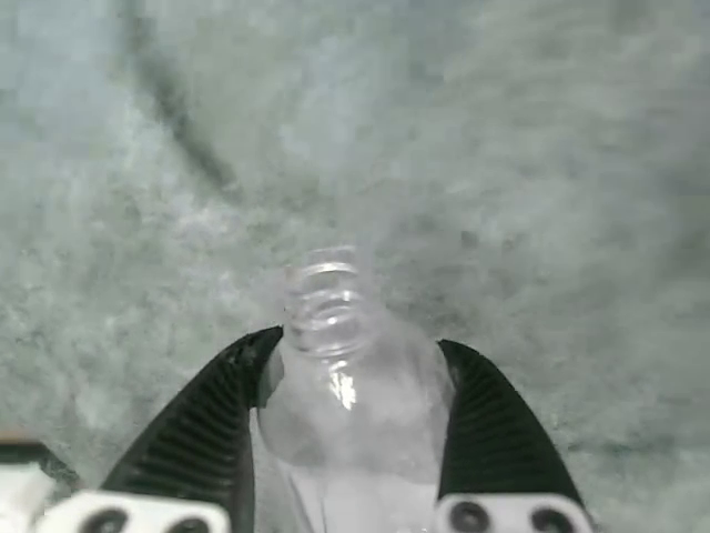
(1) From the camera's point of view, which is nearer: the point at (32, 327) or the point at (590, 36)? Return JSON.
Solution: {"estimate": "point at (590, 36)"}
(2) Please report the distance between the lens and the point at (540, 394). (Unit: m) Return JSON.
Solution: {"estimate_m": 0.135}
(3) farther from camera: the point at (46, 323) than the point at (397, 428)? Return JSON.
Solution: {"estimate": true}
